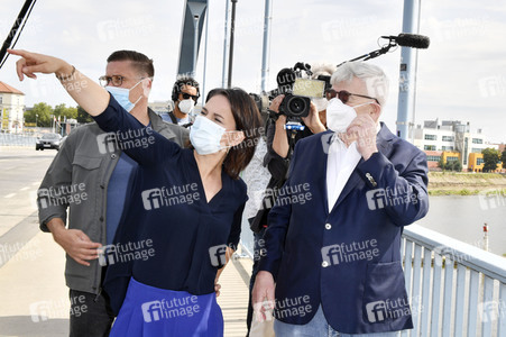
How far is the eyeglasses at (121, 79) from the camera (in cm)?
263.5
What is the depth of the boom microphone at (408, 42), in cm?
265.0
